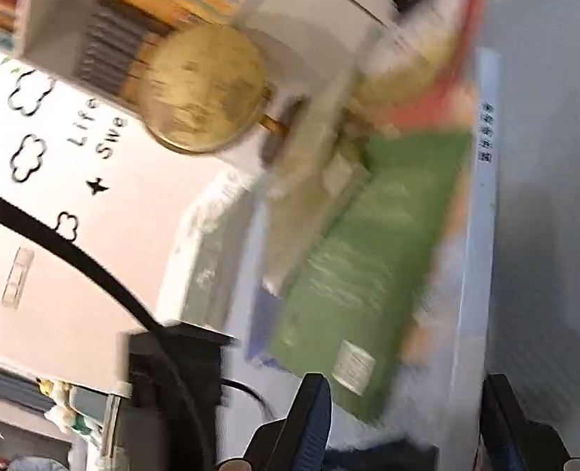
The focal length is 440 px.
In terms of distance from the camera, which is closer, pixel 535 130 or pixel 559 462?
pixel 559 462

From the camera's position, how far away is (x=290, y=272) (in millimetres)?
443

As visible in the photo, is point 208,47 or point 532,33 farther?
point 208,47

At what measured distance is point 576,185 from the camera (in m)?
0.218

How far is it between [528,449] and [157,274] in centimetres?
203.0

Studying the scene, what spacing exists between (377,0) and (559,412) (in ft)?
1.939

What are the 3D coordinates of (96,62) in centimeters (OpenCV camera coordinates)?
(-41.7, -35.4, 79.3)

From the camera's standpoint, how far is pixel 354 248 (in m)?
0.363

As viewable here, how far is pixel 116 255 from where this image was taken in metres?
1.907

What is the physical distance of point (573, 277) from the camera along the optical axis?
19.8 centimetres

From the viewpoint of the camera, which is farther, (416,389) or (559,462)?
(416,389)

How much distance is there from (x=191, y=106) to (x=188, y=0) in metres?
0.251

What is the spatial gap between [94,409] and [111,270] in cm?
68.8

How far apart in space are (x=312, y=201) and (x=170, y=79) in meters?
0.306

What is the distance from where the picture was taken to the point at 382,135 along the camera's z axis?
0.400m

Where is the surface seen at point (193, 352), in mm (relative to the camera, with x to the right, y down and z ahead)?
(-53, 59, 221)

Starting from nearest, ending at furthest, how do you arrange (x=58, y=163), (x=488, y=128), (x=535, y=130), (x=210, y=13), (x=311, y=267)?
(x=488, y=128) < (x=535, y=130) < (x=311, y=267) < (x=210, y=13) < (x=58, y=163)

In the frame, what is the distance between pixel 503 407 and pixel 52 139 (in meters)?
2.221

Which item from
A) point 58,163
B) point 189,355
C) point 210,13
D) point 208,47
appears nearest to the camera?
point 189,355

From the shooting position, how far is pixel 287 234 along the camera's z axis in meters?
0.473

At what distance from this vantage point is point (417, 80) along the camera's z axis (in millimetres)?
402

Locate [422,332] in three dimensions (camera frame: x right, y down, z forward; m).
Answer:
(0.088, 0.066, 0.279)

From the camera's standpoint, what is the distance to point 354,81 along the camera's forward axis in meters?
0.526
